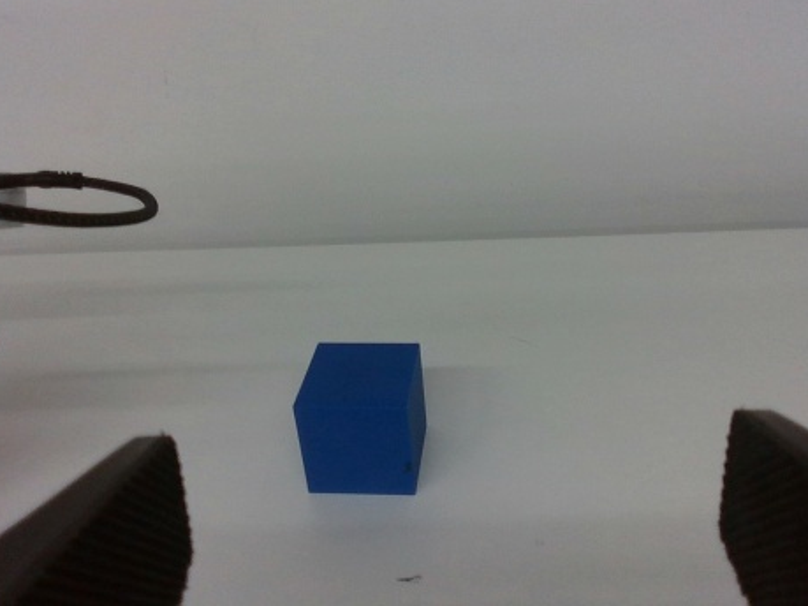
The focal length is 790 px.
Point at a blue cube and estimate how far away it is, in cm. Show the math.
Location: (361, 418)
Edge pixels: (359, 344), (359, 494)
Size in the image = 494 - 344 = 150 px
True size: about 6.7 cm
Distance = focal length * true size / size in the image = 790 * 6.7 / 150 = 35.3 cm
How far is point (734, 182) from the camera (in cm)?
63.3
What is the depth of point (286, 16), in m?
0.575
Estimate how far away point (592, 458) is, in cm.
37.5
